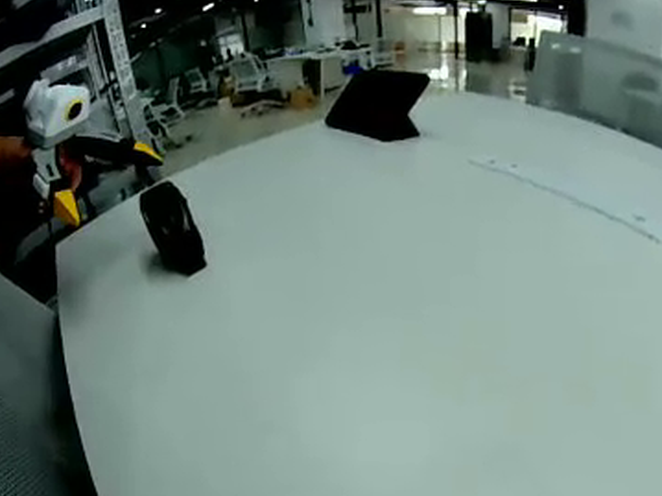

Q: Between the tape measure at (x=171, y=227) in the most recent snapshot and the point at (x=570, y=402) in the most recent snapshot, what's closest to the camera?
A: The point at (x=570, y=402) in the most recent snapshot.
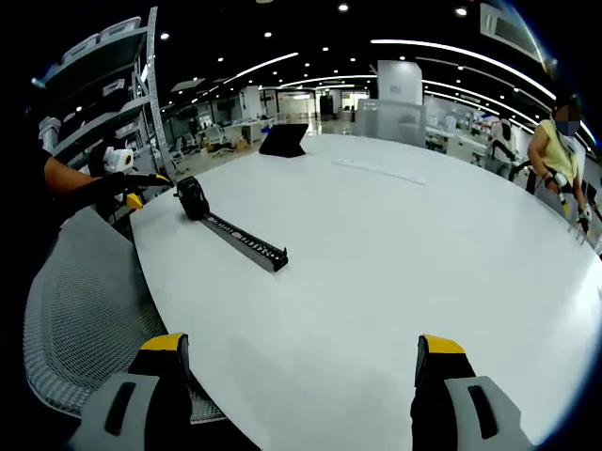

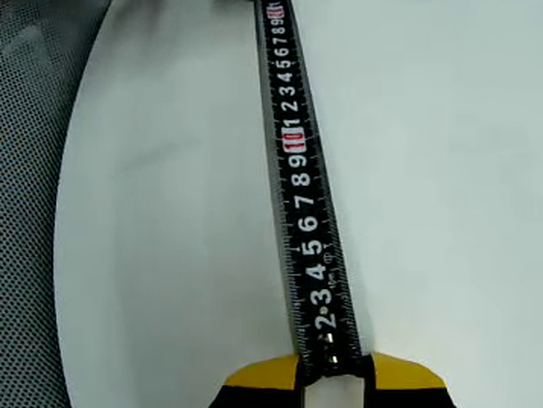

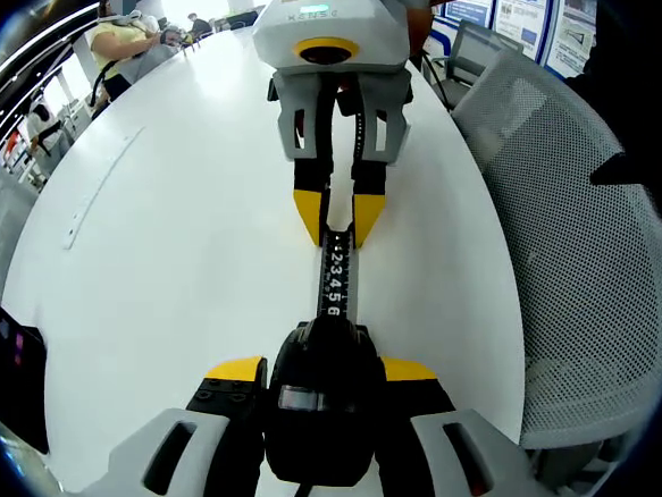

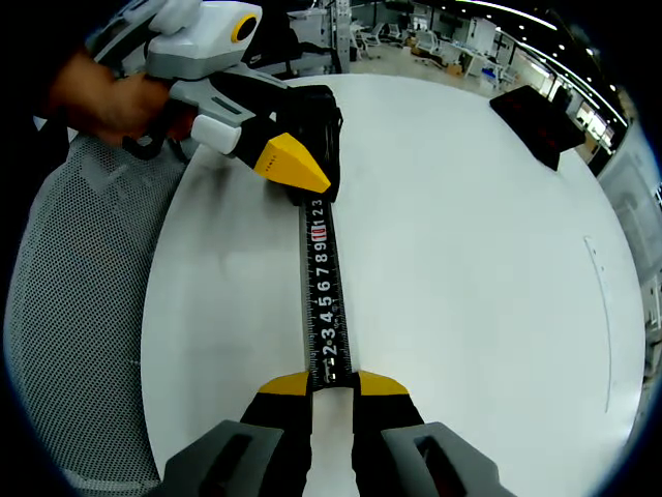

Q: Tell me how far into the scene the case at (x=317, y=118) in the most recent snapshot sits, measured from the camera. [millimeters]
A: 135 mm.
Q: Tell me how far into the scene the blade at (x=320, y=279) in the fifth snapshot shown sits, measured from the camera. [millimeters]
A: 129 mm.
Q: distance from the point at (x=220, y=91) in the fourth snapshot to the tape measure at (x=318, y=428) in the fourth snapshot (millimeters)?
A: 542 mm.
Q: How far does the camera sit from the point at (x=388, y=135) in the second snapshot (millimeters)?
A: 1086 mm.
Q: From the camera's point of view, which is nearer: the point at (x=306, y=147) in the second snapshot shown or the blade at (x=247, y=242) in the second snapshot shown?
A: The blade at (x=247, y=242) in the second snapshot shown.
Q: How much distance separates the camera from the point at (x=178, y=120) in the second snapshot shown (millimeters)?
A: 4204 mm.
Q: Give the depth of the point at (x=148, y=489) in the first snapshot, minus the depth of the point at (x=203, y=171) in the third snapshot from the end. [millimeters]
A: 28 mm.
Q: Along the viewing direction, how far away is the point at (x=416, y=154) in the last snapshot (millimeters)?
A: 216 mm.
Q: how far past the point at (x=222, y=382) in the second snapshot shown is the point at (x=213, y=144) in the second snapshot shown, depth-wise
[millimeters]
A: 3893 mm.
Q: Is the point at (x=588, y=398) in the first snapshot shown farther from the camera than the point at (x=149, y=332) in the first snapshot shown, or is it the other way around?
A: The point at (x=149, y=332) in the first snapshot shown.
